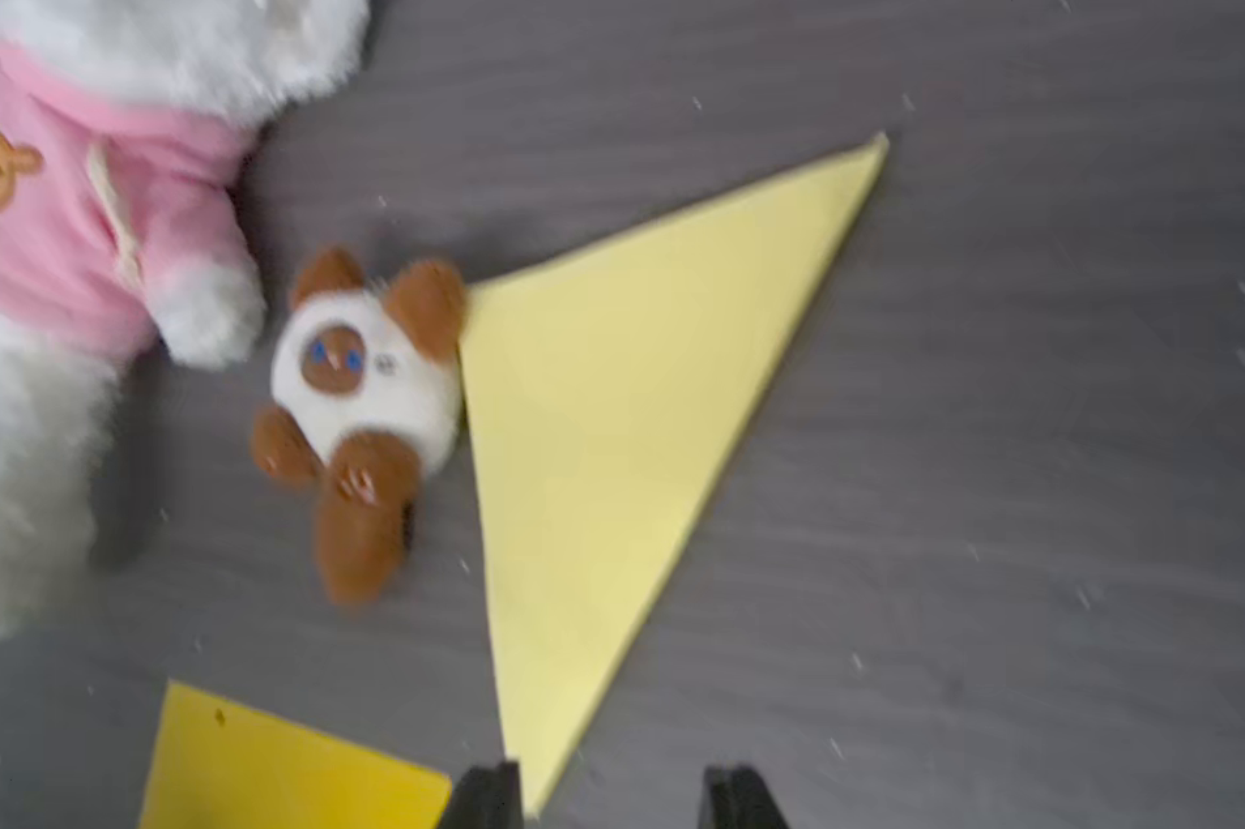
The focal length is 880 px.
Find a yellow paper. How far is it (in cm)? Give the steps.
Position in the image: (623, 346)
Edges: (461, 349), (714, 480)
Span in the image = sqrt((714 - 461)^2 + (480 - 349)^2) = 285 px
Actual span ≈ 9.0 cm
Depth = focal length * actual span / span in the image = 880 * 9.0 / 285 = 27.8 cm
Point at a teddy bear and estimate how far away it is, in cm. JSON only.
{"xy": [75, 107], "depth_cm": 33.7}
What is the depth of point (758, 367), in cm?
24.3
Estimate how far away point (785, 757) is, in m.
0.221
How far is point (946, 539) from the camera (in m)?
0.214
